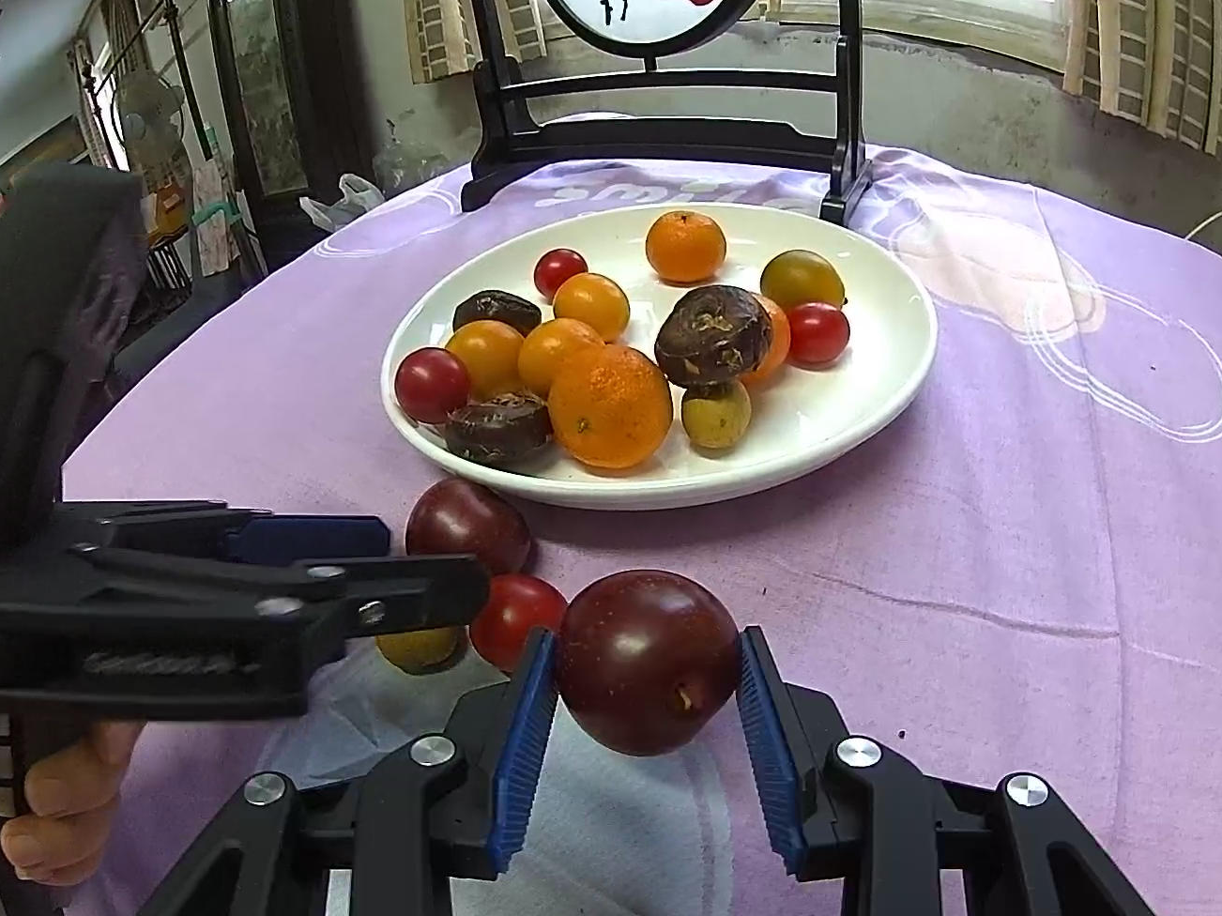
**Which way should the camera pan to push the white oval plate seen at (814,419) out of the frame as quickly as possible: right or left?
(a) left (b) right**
(a)

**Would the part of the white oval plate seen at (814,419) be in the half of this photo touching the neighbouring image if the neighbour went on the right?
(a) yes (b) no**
(a)

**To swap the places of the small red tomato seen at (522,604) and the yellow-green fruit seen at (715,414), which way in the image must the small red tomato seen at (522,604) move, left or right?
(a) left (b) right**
(b)

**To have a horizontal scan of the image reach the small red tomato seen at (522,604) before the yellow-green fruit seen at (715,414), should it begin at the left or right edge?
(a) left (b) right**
(a)

